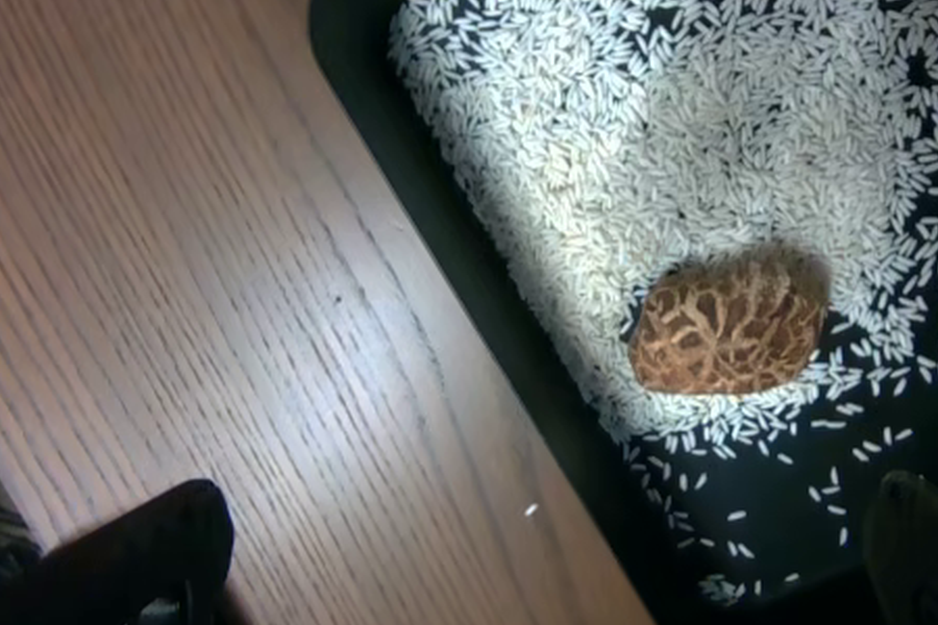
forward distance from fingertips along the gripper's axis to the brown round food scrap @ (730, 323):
10.9 cm
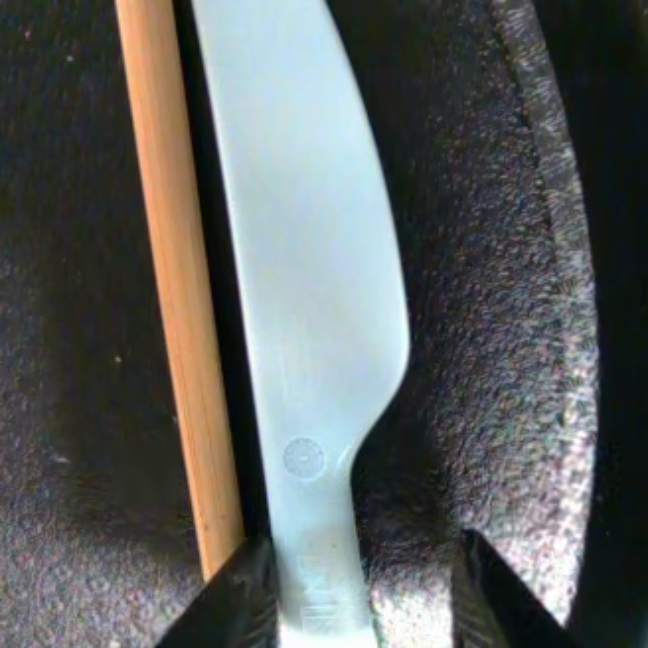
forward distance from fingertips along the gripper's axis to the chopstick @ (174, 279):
1.5 cm
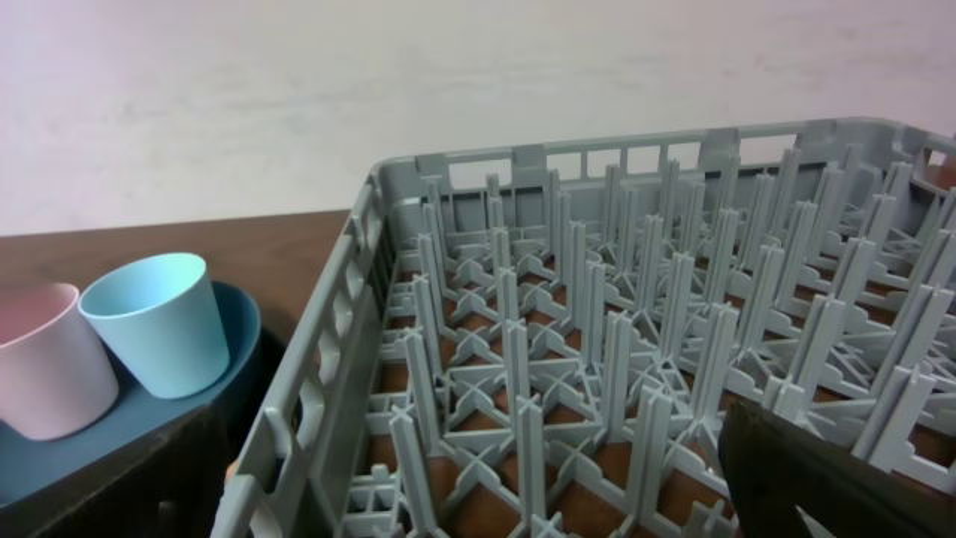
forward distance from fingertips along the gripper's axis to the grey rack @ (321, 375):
14.2 cm
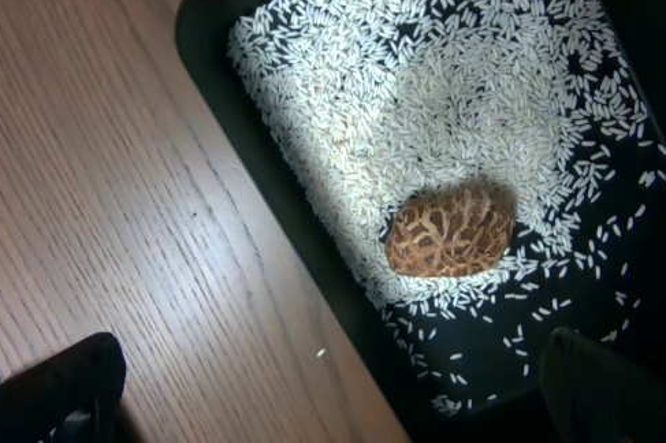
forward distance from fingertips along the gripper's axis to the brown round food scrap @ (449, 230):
10.9 cm
